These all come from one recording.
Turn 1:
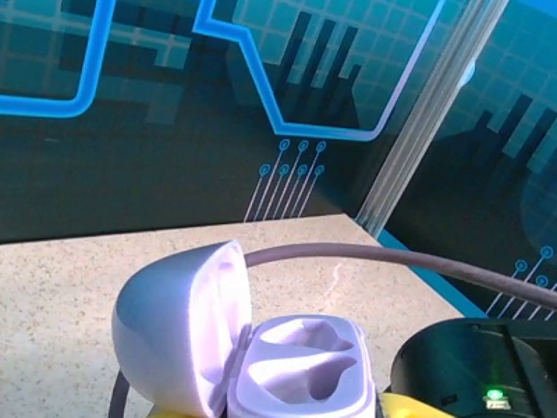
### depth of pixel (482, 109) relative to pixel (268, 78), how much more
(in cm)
16.6

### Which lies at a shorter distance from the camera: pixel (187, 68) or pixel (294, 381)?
pixel (294, 381)

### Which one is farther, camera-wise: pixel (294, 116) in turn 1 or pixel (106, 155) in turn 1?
pixel (294, 116) in turn 1

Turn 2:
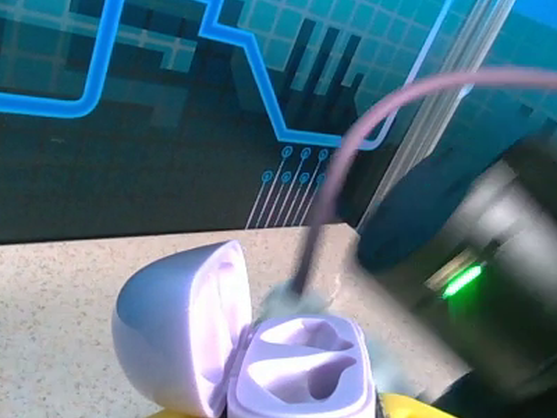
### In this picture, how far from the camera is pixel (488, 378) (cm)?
15.0

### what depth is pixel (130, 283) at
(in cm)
8.3

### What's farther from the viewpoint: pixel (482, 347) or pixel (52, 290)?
pixel (52, 290)

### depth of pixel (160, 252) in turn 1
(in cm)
64.1

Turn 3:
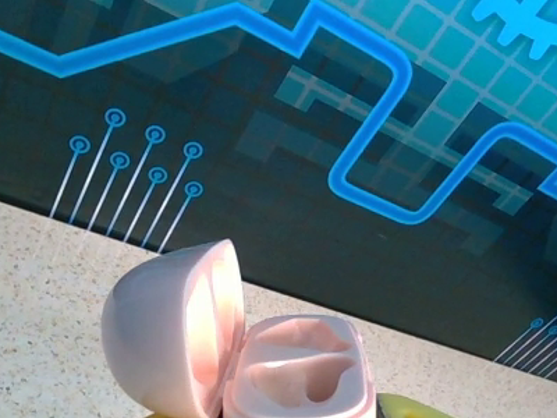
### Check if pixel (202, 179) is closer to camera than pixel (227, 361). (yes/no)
no

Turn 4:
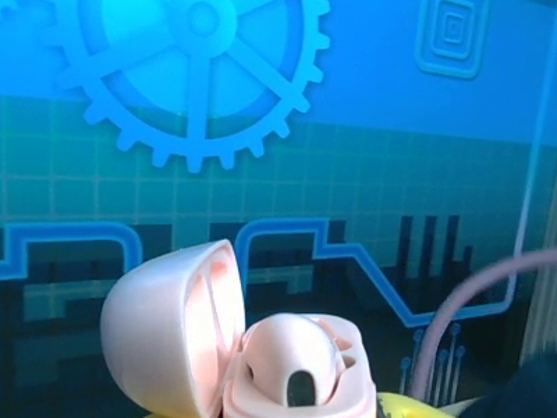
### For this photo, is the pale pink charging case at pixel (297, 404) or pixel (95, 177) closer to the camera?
pale pink charging case at pixel (297, 404)

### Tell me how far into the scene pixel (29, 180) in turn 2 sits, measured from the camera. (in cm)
53.6

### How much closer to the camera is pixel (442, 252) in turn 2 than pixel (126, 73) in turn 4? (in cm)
36.2

